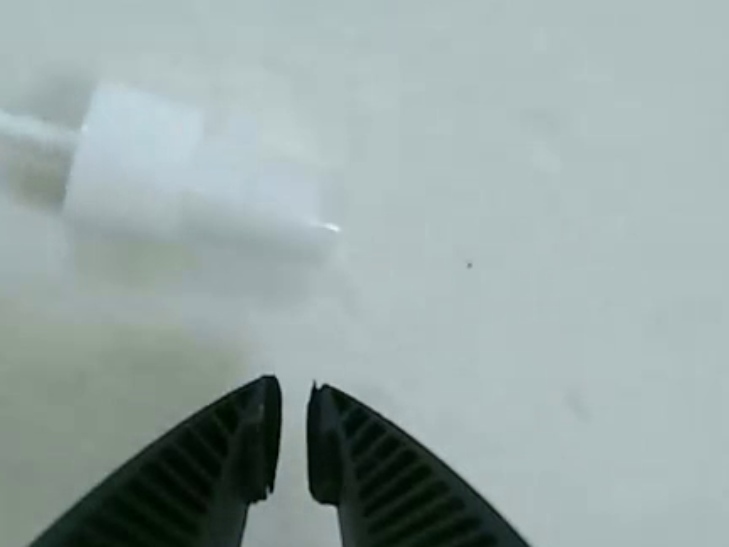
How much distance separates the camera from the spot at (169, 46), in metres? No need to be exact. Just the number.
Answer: 0.16
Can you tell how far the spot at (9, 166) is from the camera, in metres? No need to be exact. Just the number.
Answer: 0.15
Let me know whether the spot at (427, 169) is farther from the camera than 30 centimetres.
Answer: no
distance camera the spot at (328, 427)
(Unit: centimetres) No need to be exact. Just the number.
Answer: 12
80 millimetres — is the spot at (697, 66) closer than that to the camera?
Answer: no
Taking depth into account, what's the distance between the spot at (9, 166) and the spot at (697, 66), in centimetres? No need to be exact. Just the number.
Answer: 15
